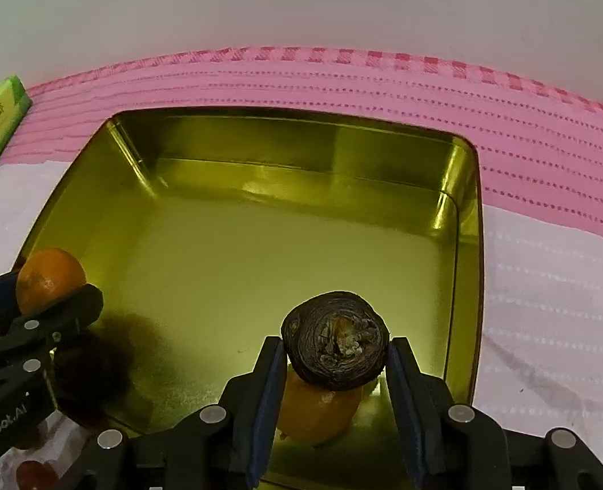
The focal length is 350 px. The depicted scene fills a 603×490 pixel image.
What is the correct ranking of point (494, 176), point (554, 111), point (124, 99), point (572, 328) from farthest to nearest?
1. point (124, 99)
2. point (554, 111)
3. point (494, 176)
4. point (572, 328)

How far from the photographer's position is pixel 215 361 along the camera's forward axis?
168 mm

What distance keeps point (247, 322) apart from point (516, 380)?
0.140 meters

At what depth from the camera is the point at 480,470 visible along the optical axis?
0.052 meters

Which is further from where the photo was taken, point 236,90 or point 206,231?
point 236,90

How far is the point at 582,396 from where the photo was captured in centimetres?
12.8

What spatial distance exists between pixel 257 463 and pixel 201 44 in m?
0.374

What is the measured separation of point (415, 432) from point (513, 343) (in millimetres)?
113

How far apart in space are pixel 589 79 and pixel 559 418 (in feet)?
0.968

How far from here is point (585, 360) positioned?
13.7 centimetres

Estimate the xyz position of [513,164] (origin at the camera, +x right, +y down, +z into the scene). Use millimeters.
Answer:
(144, -58, 207)

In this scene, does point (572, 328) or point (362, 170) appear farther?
point (362, 170)

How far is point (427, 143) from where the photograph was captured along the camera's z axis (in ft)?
0.556

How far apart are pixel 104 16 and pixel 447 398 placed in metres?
0.461

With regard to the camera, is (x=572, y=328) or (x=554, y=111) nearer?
(x=572, y=328)

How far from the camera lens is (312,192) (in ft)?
0.701

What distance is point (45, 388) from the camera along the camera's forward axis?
8.6 cm

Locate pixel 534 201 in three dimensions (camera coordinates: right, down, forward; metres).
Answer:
(0.149, -0.030, 0.191)

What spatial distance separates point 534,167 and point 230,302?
8.58 inches

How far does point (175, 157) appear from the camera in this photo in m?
0.241

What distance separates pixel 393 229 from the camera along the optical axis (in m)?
0.193

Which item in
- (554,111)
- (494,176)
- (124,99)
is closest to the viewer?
(494,176)

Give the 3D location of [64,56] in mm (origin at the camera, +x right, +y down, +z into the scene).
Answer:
(-332, -258, 351)
